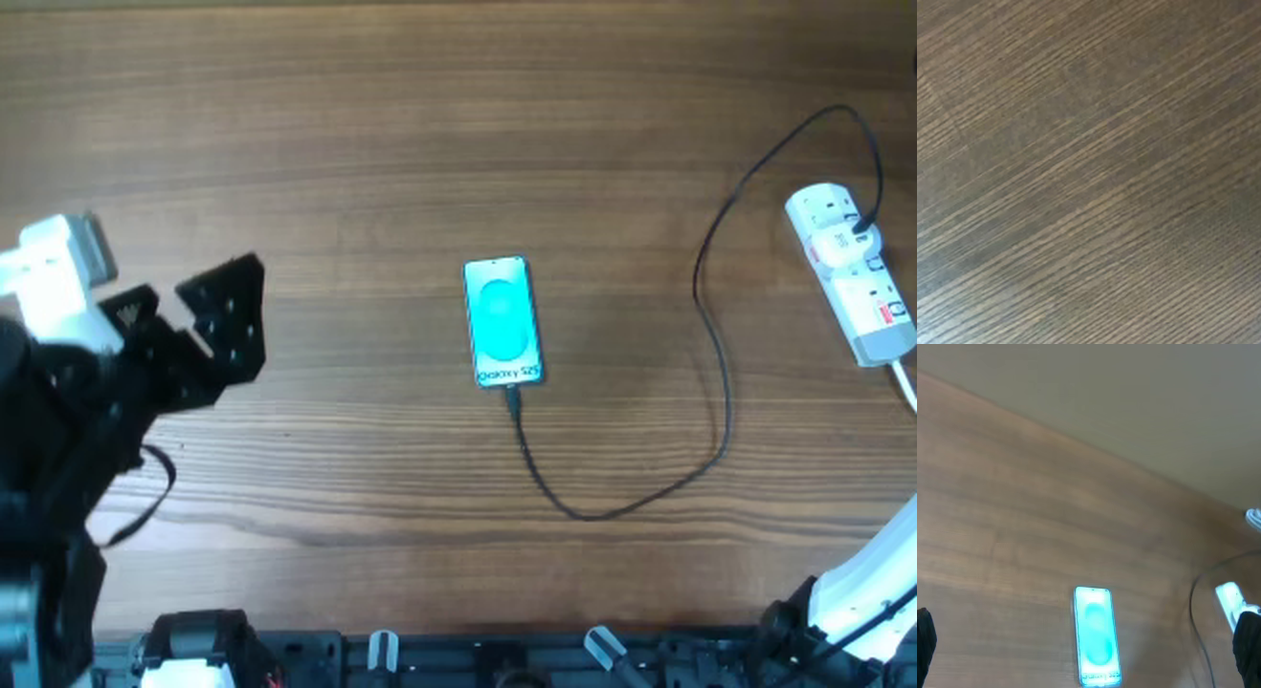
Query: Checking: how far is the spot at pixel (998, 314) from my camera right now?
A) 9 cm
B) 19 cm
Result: B
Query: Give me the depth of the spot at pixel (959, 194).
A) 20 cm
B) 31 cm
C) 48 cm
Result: A
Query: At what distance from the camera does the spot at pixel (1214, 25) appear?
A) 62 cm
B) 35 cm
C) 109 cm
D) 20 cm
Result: D
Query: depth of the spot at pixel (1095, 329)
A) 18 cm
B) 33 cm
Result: A
